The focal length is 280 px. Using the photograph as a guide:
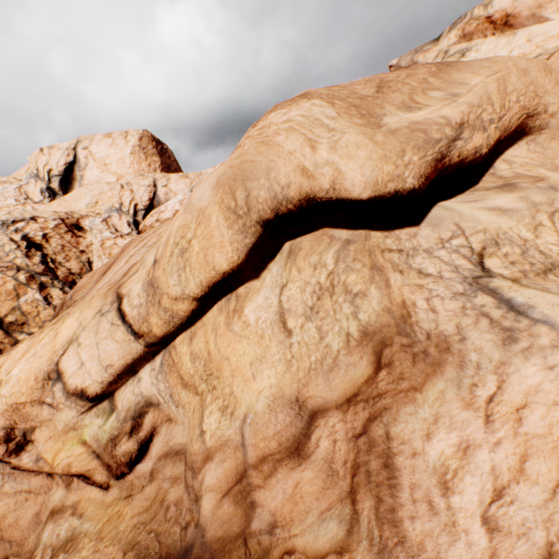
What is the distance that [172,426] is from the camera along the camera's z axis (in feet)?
24.2

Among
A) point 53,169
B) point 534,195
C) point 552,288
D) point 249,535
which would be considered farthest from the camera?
point 53,169

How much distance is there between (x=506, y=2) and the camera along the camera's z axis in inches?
834

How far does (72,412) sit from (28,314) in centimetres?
2910

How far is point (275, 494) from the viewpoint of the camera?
5.57m

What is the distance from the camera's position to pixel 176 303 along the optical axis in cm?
658

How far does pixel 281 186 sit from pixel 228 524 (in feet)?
24.5

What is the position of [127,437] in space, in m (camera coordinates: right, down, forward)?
(-3.86, 4.02, 7.12)

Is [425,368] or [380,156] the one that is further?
[380,156]

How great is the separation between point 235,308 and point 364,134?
4.80 meters

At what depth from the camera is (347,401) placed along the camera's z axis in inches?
229

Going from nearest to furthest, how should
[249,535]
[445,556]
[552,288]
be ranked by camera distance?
[445,556] < [552,288] < [249,535]

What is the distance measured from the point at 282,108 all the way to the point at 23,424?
35.1ft

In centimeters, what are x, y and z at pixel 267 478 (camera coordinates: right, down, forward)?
(-24, 398, 560)

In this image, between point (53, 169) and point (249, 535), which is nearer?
point (249, 535)

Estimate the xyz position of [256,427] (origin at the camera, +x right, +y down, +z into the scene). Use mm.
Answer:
(-486, 3108, 5867)

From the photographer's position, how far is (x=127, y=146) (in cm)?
6306

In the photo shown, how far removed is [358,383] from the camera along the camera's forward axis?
5898 millimetres

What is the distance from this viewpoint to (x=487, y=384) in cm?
434

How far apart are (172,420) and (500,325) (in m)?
7.73

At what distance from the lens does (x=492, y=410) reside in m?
4.33

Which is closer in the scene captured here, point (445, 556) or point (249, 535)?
point (445, 556)

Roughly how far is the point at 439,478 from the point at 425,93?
8.19m
